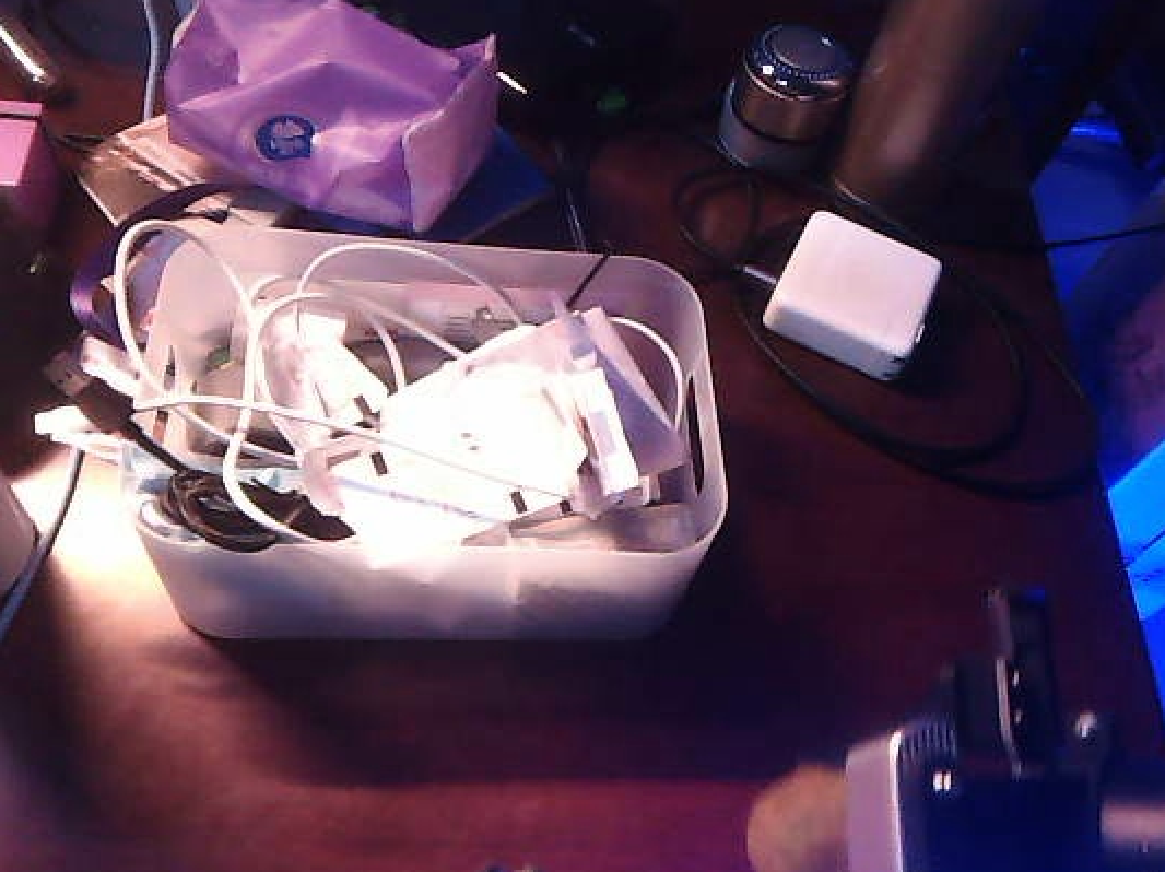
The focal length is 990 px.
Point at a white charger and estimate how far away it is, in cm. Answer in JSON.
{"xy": [855, 291], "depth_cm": 53.5}
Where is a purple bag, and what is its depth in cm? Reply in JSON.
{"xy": [328, 95], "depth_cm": 46.9}
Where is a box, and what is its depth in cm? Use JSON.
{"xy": [438, 593], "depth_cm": 38.8}
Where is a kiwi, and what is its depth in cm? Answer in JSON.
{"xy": [792, 835], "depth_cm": 37.1}
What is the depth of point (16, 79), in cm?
55.0
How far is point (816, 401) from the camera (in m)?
0.523
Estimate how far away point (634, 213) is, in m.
0.574
